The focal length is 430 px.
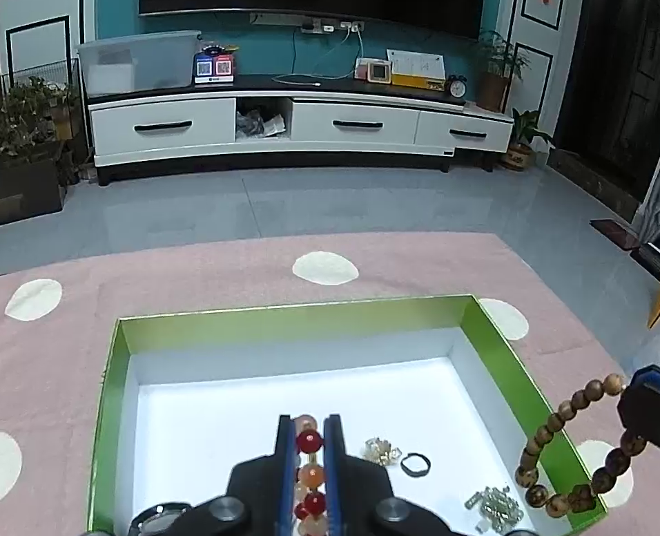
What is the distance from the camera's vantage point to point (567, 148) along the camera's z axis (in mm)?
2585

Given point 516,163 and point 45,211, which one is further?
point 516,163

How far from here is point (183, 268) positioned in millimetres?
445

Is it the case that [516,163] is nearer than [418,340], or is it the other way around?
[418,340]

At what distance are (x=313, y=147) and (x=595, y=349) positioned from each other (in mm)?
1609

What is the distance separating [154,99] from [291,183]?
2.210 ft

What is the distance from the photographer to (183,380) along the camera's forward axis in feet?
1.025

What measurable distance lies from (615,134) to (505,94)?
1.080m

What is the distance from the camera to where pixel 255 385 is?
32.3 centimetres

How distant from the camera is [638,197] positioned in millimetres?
2045

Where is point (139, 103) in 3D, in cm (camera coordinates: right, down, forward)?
(-74.0, -67.3, 147.9)

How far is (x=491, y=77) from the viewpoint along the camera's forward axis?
2086mm

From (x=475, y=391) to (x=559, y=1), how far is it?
9.064 ft

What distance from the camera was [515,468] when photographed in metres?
0.267

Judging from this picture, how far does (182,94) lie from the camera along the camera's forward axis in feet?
4.992

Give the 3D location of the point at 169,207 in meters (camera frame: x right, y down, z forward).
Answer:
(-0.600, -0.239, 1.514)

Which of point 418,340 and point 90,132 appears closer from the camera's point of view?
point 418,340
